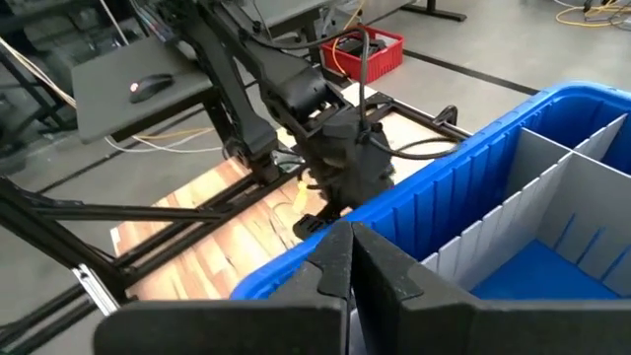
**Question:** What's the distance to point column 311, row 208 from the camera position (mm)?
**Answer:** 653 millimeters

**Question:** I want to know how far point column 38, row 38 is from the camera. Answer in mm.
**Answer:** 2943 millimeters

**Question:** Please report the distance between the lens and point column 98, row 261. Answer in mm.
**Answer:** 549 millimeters

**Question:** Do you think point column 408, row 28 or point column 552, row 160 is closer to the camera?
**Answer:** Point column 552, row 160

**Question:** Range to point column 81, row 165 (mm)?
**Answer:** 2405 millimeters

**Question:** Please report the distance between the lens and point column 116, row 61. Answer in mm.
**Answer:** 1067 millimeters

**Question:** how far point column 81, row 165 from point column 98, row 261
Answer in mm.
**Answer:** 2364 millimeters

